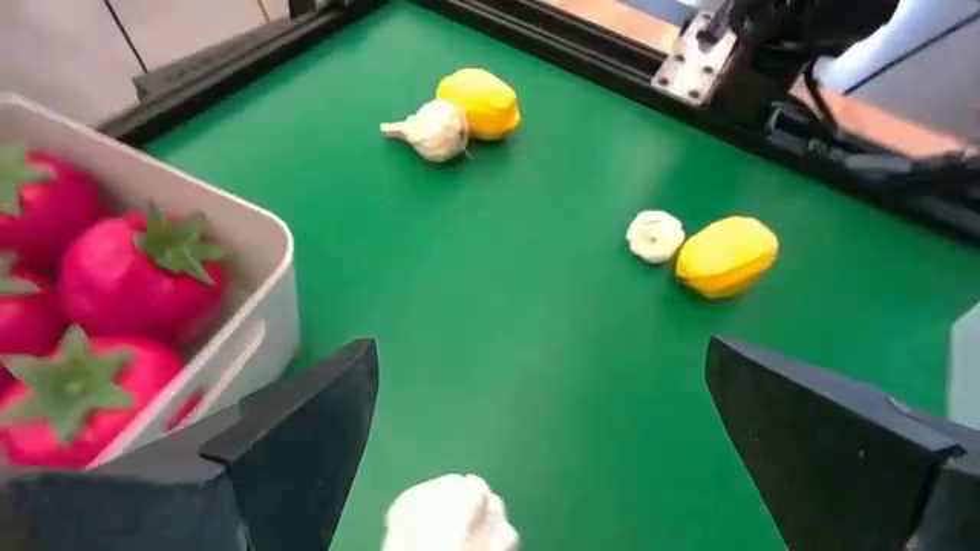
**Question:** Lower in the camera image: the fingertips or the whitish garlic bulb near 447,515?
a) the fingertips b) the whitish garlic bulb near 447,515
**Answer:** b

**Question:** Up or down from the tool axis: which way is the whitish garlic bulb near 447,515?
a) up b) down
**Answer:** b

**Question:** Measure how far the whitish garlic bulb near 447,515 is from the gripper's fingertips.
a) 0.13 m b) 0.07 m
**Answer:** a

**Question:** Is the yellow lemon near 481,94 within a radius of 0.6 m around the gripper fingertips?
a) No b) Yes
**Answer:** b

